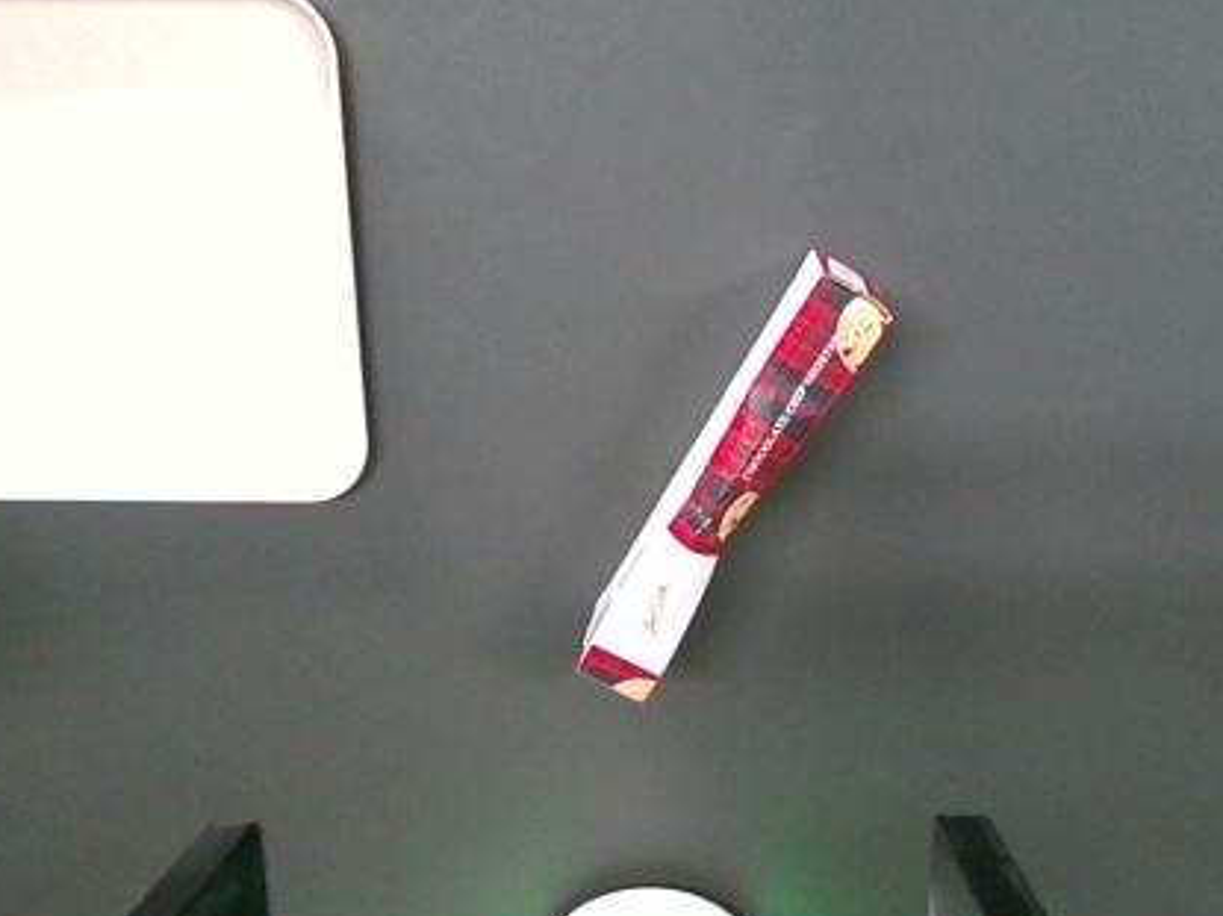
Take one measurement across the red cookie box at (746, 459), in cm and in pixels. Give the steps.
Real span ≈ 24.1 cm
Edges: (610, 686), (857, 275)
Span in pixels = sqrt((857 - 610)^2 + (686 - 275)^2) = 480 px
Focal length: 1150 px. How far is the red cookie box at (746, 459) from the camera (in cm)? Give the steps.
Distance = focal length * real span / span in pixels = 1150 * 24.1 / 480 = 57.7 cm
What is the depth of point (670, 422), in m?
0.62
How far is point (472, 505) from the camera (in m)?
0.63
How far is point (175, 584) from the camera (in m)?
0.65
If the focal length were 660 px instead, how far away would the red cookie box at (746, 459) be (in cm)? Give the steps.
Distance = focal length * real span / span in pixels = 660 * 24.1 / 480 = 33.1 cm
